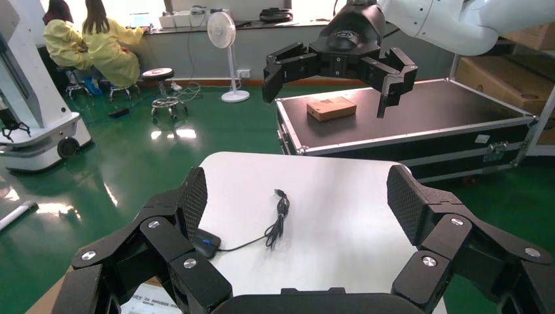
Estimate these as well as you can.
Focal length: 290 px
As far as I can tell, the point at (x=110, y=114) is 2.78 meters from the camera.
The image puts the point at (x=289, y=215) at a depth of 0.63 meters.
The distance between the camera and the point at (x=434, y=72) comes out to 2.89 meters.
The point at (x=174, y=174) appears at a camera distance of 1.97 meters.
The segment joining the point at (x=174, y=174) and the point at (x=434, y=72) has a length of 2.69 meters.
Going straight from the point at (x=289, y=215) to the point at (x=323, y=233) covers 0.09 meters.
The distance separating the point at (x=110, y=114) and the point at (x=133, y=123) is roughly 0.37 meters.
